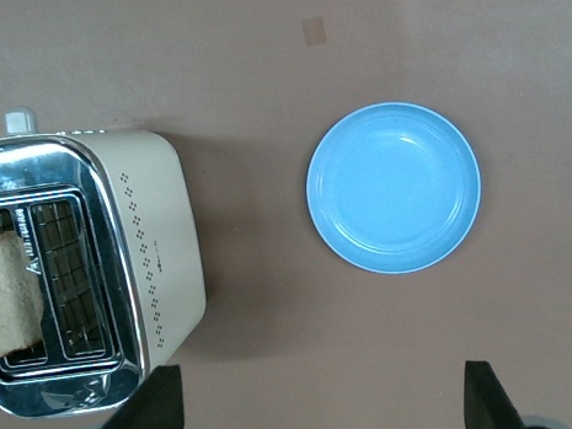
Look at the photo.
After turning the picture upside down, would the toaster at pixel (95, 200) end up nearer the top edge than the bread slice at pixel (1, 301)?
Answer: No.
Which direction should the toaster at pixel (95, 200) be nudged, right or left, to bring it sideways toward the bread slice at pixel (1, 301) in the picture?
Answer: Left.
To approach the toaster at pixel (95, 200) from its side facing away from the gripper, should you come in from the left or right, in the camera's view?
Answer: Left.
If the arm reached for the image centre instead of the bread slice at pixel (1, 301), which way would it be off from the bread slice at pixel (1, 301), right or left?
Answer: Right.
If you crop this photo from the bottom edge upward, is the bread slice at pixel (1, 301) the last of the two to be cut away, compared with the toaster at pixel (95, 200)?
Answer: No.
